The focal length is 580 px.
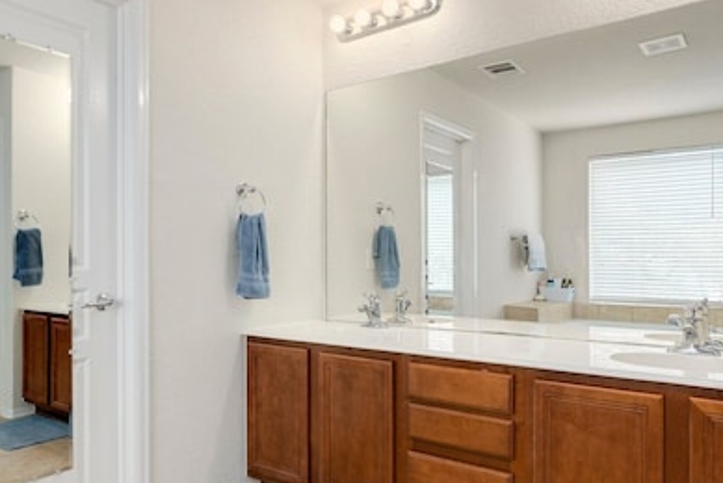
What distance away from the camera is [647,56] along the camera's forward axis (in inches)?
88.8

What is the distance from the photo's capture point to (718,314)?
2.11 meters

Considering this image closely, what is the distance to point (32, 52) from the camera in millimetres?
2058

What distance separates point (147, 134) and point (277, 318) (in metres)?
1.08

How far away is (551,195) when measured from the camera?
2464mm

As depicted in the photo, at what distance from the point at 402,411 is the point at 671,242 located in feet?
4.03

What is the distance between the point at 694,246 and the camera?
219 centimetres

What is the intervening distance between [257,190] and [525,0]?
1.44 m

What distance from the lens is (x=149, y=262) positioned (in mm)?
2268

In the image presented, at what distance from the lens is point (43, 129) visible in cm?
210

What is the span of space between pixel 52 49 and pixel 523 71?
1862 mm

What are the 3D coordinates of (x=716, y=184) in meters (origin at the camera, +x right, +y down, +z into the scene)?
(1.30, -0.21, 2.15)

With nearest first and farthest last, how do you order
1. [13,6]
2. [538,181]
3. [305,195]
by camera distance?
[13,6] → [538,181] → [305,195]

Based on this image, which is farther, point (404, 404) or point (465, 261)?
point (465, 261)

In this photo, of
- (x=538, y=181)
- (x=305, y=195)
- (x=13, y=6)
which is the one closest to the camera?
(x=13, y=6)

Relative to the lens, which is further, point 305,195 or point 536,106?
point 305,195

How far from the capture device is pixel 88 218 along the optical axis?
217 centimetres

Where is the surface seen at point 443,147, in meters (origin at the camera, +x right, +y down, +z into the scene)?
(0.38, -0.44, 2.75)

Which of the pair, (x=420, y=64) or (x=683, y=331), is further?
(x=420, y=64)

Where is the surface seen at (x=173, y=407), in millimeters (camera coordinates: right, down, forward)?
(-786, 696, 2365)

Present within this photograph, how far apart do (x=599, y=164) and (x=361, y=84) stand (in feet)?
4.10

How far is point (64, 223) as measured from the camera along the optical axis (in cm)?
213

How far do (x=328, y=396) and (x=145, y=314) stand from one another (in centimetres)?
82
